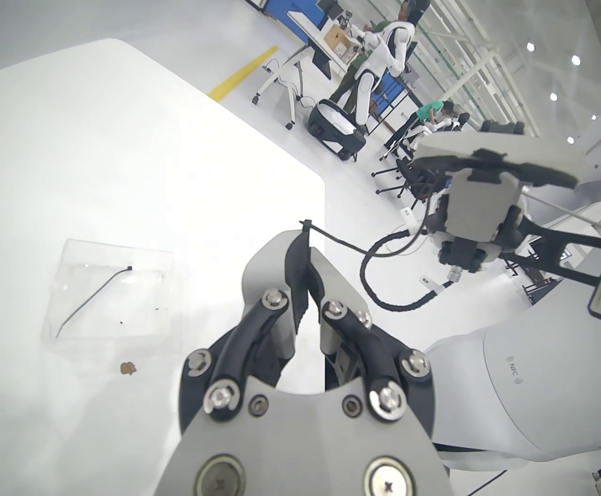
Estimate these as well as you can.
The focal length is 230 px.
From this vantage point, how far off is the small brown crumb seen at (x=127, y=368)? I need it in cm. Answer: Approx. 20.6 cm
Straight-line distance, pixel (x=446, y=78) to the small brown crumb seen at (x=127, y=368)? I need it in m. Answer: Approx. 6.672 m
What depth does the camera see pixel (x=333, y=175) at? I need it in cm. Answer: Approx. 246.0 cm
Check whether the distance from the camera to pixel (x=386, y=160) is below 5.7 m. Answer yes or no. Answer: Yes
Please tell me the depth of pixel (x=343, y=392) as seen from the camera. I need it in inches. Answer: Approx. 2.4 in
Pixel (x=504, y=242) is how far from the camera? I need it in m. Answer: Approx. 0.107 m
